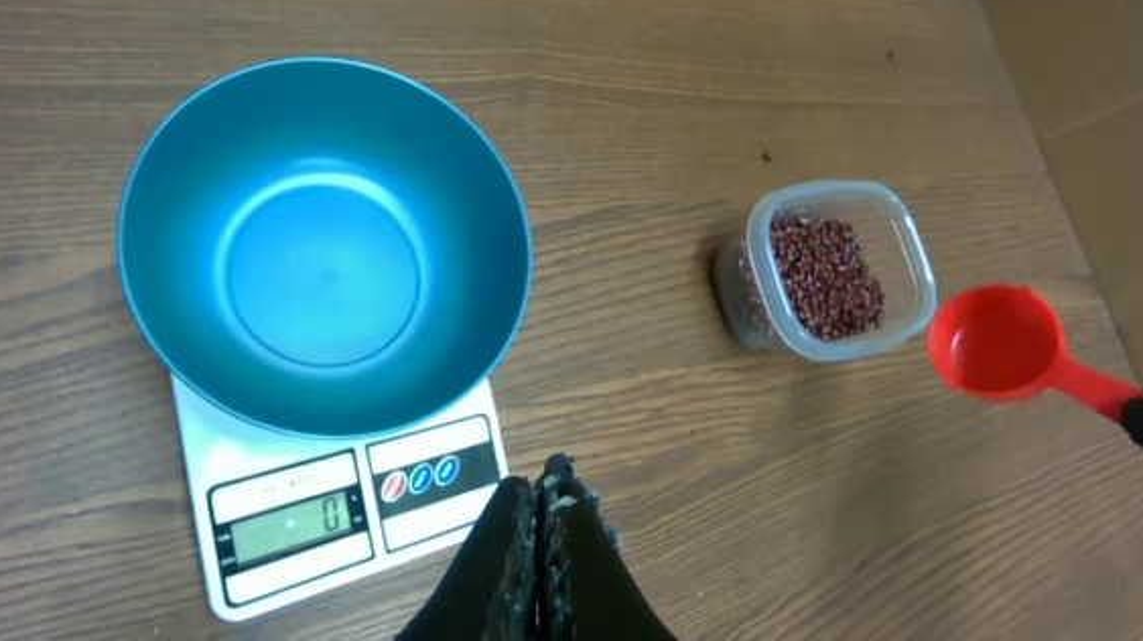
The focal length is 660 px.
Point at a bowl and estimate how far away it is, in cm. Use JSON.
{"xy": [319, 244], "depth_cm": 33.2}
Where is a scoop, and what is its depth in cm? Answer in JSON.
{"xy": [995, 341], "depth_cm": 37.6}
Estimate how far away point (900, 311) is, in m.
0.49
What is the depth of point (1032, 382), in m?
0.35
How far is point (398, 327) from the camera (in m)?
0.34
